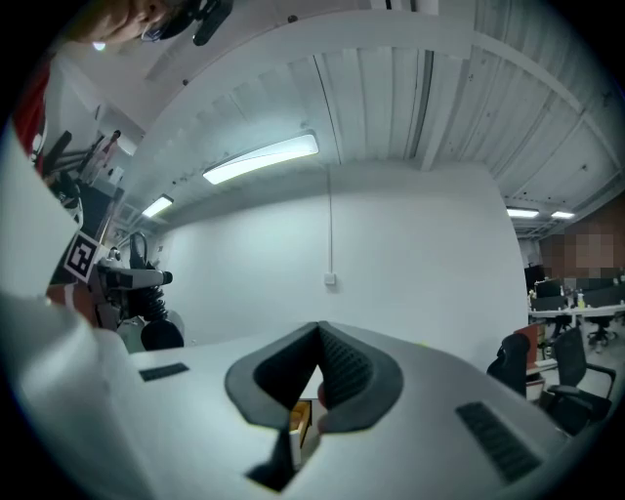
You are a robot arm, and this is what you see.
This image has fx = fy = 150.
From the camera, how far is the spot at (412, 176)?
1.29 m

If you stretched a string from the spot at (328, 224) straight to the spot at (273, 229), how long would it be?
0.60 m

Between the spot at (370, 204) and the spot at (444, 236), what's the distance?
0.74 m

